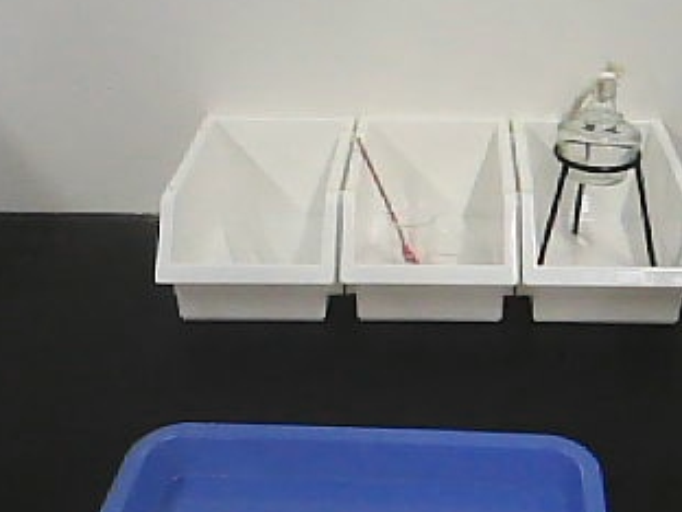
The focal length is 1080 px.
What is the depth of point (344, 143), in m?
1.08
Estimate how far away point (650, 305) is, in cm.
94.3
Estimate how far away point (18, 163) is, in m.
1.14
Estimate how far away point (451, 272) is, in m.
0.93
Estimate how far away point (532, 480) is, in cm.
76.7
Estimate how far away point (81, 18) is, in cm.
107.1
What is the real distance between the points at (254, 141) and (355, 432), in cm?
41.7
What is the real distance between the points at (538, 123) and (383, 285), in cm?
26.7
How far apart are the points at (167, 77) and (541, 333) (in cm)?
45.8
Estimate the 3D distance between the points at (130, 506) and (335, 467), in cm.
14.3
